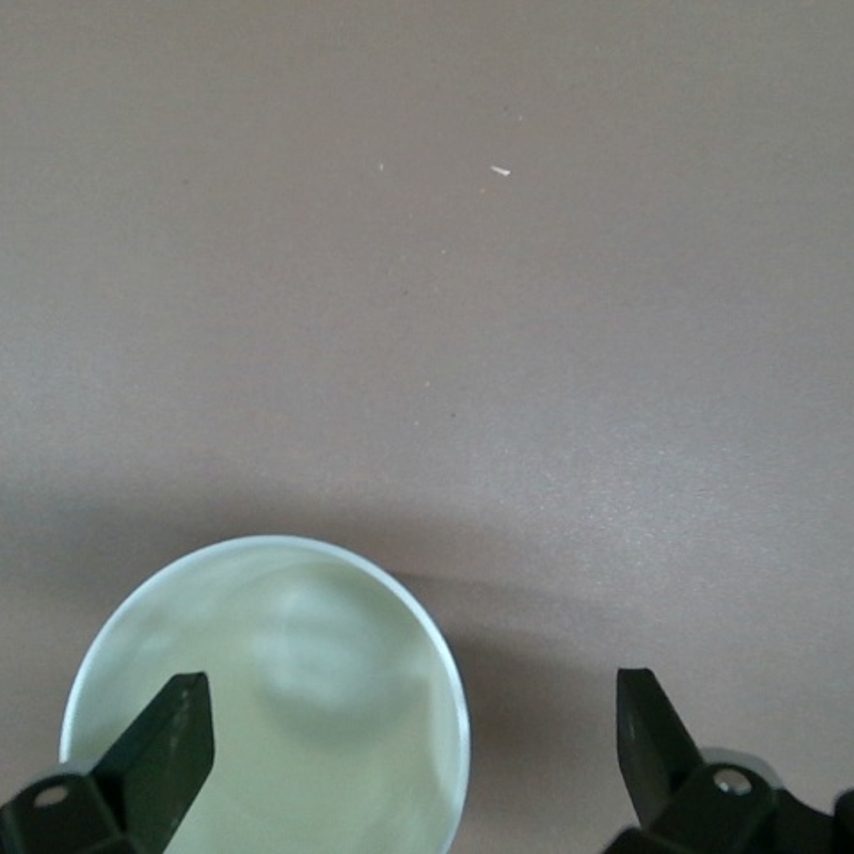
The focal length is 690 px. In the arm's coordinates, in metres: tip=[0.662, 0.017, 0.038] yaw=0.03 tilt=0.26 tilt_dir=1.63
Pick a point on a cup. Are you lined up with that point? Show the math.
Cup: at (342, 737)
Going straight down, the gripper lands at: (423, 652)
Offset right in the picture: about -0.024 m
Offset up in the picture: about -0.024 m
Picture right, in the arm's axes = (cos(yaw), sin(yaw)) = (cos(0.03), sin(0.03)) = (1.000, 0.030)
Picture up, in the arm's axes = (-sin(yaw), cos(yaw)) = (-0.030, 1.000)
Move = offset right * picture right + offset up * picture up = -0.024 * (1.000, 0.030) + (-0.024) * (-0.030, 1.000) = (-0.023, -0.025) m
New position = tip + move = (0.662, 0.017) + (-0.023, -0.025) = (0.639, -0.008) m
Length of the move = sqrt((-0.023)^2 + (-0.025)^2) = 0.034 m
Lined up (within 0.02 m)? 0.034 >= 0.02, so no
